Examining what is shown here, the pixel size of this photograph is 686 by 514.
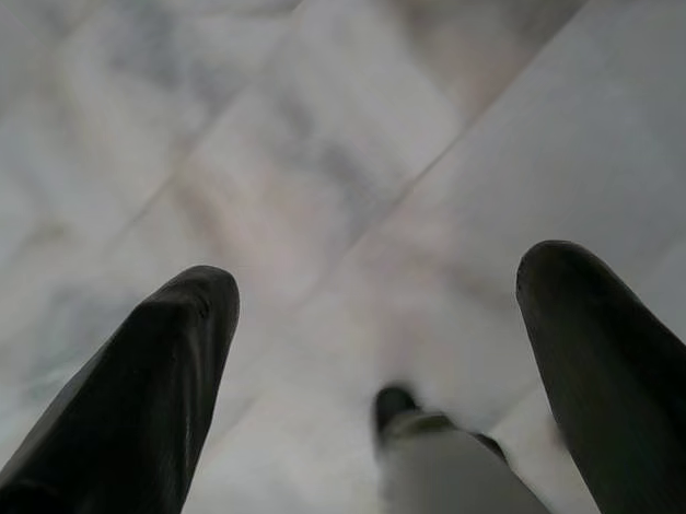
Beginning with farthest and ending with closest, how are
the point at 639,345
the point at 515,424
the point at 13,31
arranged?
the point at 13,31, the point at 515,424, the point at 639,345

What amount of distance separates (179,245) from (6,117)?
0.52 m

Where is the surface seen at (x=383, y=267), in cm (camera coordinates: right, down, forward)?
(5.8, 1.5, 63.7)

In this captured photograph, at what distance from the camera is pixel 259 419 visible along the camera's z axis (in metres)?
0.64

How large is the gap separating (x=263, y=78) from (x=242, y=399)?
0.48 m

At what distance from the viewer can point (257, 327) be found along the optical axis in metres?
0.65

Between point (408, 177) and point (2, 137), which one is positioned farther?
point (2, 137)

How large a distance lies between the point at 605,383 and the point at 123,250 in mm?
729

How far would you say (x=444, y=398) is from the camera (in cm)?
62.5

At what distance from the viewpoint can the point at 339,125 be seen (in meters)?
0.65

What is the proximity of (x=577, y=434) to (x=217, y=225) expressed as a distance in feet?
2.06

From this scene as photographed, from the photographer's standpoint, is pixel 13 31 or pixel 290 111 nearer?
pixel 290 111

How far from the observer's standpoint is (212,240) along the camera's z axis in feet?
2.16

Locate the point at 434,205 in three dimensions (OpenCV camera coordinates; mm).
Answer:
(132, -75, 635)

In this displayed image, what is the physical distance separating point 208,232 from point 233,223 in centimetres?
4.1

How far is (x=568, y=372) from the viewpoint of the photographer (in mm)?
81

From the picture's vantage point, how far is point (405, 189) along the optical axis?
63.9 cm

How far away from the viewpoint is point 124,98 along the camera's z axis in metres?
0.76

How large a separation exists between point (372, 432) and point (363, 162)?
38.8cm

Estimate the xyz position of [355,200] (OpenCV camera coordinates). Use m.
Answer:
(0.017, -0.082, 0.643)

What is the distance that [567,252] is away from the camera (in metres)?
0.09

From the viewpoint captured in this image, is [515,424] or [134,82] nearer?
[515,424]

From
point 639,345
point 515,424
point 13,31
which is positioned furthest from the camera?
point 13,31
